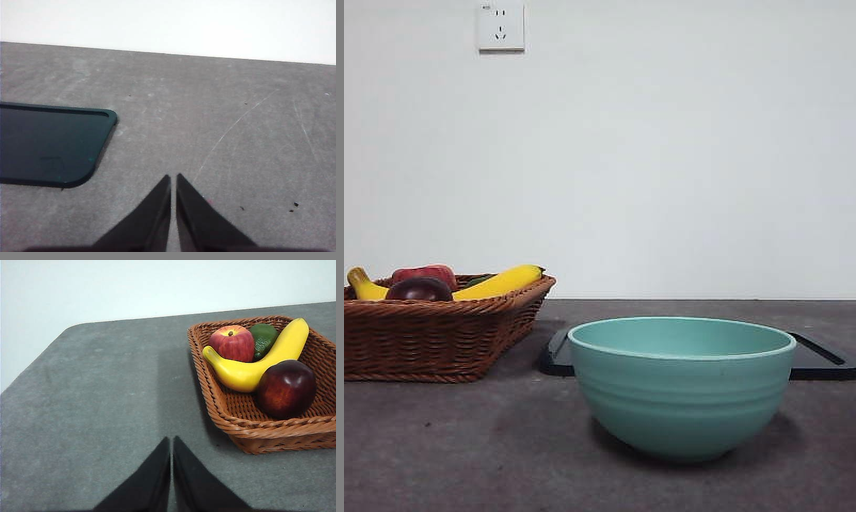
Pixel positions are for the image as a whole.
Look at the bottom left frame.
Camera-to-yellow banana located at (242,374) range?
roughly 30.4 centimeters
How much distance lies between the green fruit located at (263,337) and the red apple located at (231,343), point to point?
roughly 7.8 centimeters
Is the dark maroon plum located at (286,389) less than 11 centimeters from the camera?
no
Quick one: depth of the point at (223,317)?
roughly 66.3 centimeters
